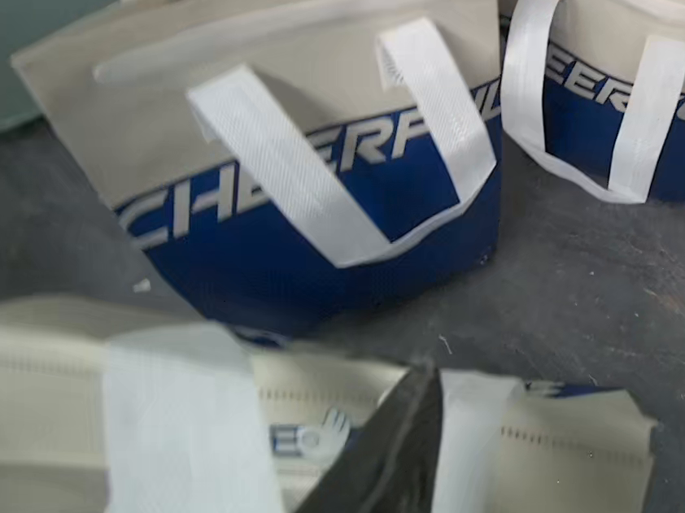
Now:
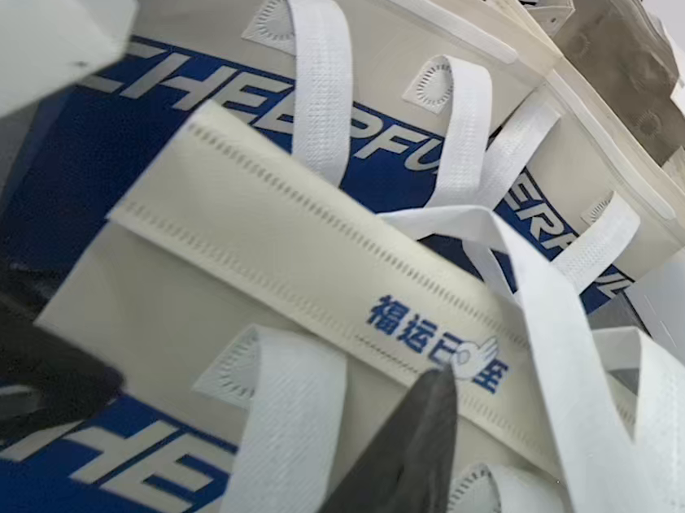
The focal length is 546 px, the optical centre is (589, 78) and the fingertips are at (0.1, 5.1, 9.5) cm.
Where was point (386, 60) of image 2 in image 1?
[341, 70]
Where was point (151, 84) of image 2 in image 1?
[186, 218]
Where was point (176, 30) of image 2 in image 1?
[160, 171]
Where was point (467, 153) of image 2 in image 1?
[450, 109]
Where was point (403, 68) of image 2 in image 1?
[363, 66]
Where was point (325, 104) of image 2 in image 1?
[283, 159]
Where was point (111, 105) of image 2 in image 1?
[179, 242]
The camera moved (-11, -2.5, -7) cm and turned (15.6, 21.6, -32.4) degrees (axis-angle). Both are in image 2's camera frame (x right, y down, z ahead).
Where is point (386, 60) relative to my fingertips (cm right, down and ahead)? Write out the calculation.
Match in image 1: (341, 70)
Lens distortion: small
With the camera's turn undone = (341, 70) rotated by (-15.6, -21.6, 32.4) degrees = (53, -8)
Disparity in x = 53 - 386 = -333 px
Pixels from centre = 53 - 589 = -536 px
Depth = (focal length * move right - pixels from centre * move ahead) / disparity = (546 * (-11) - (-536) * (-7)) / (-333) = (-6006 - 3752) / (-333) = -9758 / (-333) = 29.3 cm
Right of the camera = (x - centre x) * depth / focal length = (386 - 589) * 29.3 / 546 = -10.9 cm
Down from the camera = (y - centre y) * depth / focal length = (60 - 78) * 29.3 / 546 = -1.0 cm
Offset = (right, down, depth) - fingertips = (-10.9, -1.0, 29.3) - (0.1, 5.1, 9.5) = (-11.0, -6.1, 19.8) cm
Between the fingers? no
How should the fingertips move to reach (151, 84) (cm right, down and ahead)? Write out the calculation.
Match in image 1: (186, 218)
Lens distortion: small
With the camera's turn undone = (186, 218) rotated by (-15.6, -21.6, 32.4) degrees = (-412, 22)
Disparity in x = -412 - 151 = -563 px
Pixels from centre = -412 - 589 = -1001 px
Depth = (focal length * move right - pixels from centre * move ahead) / disparity = (546 * (-11) - (-1001) * (-7)) / (-563) = (-6006 - 7007) / (-563) = -13013 / (-563) = 23.1 cm
Right of the camera = (x - centre x) * depth / focal length = (151 - 589) * 23.1 / 546 = -18.5 cm
Down from the camera = (y - centre y) * depth / focal length = (84 - 78) * 23.1 / 546 = 0.3 cm
Offset = (right, down, depth) - fingertips = (-18.5, 0.3, 23.1) - (0.1, 5.1, 9.5) = (-18.6, -4.8, 13.6) cm
Between the fingers? no
